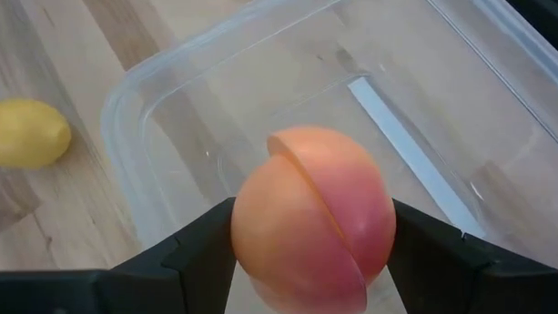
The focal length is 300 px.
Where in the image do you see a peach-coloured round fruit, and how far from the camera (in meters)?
[312, 228], 0.077 meters

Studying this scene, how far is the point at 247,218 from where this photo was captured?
0.277 feet

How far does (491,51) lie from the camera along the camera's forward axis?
4.95 inches

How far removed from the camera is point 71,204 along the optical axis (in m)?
0.191

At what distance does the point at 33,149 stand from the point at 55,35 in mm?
111

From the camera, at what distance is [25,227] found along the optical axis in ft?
0.626

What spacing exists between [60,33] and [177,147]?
0.469ft

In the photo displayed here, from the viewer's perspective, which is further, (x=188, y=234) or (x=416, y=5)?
(x=416, y=5)

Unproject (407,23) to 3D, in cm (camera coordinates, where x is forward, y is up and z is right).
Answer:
(19.8, 9.0, 8.7)

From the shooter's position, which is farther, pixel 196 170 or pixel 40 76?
pixel 40 76

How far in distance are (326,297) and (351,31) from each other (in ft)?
0.583

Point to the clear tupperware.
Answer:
(124, 99)

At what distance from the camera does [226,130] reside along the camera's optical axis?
0.193 metres

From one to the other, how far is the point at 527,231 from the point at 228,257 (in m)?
0.164

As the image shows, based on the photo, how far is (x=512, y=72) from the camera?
0.402 feet

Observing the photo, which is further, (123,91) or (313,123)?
(313,123)

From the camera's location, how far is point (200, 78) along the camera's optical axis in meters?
0.205

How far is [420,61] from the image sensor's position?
7.47 inches

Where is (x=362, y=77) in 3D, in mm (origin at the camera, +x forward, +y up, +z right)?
(191, 51, 54)
